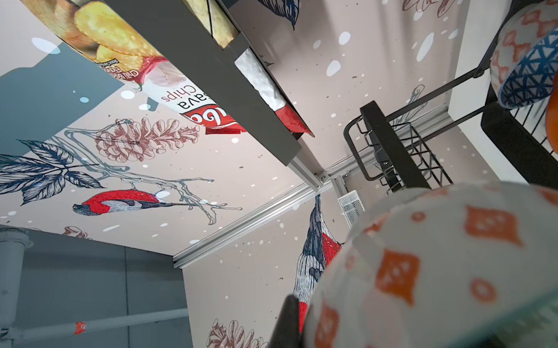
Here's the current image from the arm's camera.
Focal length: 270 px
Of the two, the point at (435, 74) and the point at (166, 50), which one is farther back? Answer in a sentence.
The point at (435, 74) is further.
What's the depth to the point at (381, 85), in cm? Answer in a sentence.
It's about 57.9 cm away.
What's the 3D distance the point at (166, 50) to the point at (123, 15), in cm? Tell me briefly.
Roughly 3.2 cm.
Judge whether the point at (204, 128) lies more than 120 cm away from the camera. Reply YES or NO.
NO
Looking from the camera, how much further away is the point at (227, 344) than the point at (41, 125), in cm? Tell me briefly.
Roughly 38.2 cm farther from the camera.
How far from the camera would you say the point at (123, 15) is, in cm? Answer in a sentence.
It's roughly 17.8 cm from the lens.
